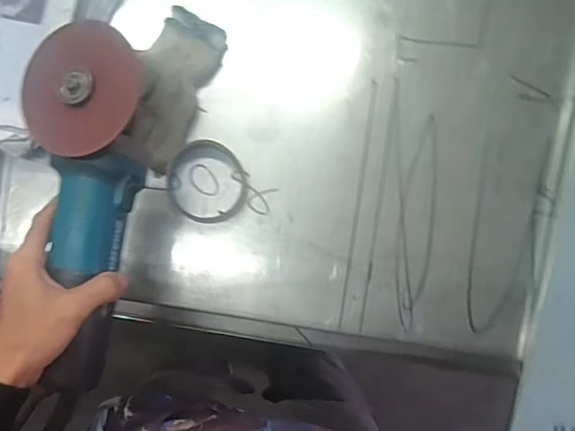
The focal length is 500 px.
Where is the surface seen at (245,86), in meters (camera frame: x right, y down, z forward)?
(-0.050, -0.133, 0.559)

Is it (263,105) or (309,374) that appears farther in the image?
(309,374)

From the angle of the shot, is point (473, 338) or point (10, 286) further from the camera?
point (473, 338)

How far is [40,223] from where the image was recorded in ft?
1.28

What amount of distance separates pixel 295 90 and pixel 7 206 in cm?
34.1

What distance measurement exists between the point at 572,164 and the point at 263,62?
32.0cm

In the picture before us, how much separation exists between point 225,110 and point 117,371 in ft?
2.18

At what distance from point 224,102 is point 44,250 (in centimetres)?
25.7

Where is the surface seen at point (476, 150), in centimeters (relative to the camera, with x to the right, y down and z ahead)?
(18.2, -5.9, 55.2)

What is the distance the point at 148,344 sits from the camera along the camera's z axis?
1000mm

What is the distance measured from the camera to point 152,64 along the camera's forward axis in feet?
1.72

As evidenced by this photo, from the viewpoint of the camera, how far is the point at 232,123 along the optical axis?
54.8cm

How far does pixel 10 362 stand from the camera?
0.32 metres

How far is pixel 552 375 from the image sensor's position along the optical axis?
1.666ft

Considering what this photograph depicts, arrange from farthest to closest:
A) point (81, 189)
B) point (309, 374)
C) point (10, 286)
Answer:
point (309, 374), point (81, 189), point (10, 286)

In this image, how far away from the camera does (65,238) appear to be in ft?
1.28

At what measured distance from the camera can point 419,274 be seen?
1.743 ft

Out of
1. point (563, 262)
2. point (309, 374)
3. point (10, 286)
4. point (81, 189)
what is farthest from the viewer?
point (309, 374)

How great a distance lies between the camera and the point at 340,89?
1.831 ft

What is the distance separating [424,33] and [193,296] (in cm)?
35.8

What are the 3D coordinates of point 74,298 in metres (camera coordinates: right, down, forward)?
(-0.163, 0.064, 0.359)

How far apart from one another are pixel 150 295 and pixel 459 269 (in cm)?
32.0

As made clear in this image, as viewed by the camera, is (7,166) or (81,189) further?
(7,166)
